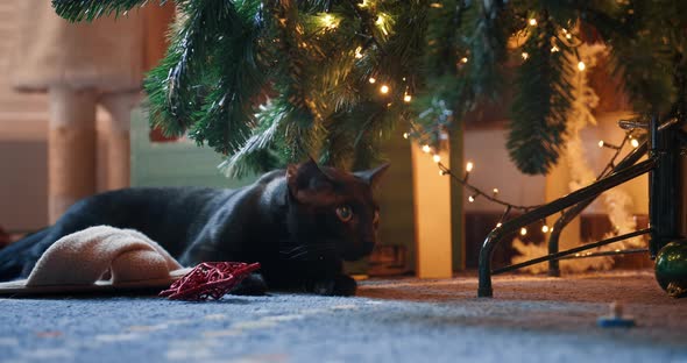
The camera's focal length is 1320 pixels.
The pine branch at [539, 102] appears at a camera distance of 139.1 centimeters.
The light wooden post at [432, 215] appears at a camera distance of 223.4 centimeters.
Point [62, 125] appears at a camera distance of 282.0 centimeters.
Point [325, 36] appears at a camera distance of 161.7 centimeters.
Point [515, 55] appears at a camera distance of 147.1 centimeters.
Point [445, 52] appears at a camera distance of 139.6 centimeters.
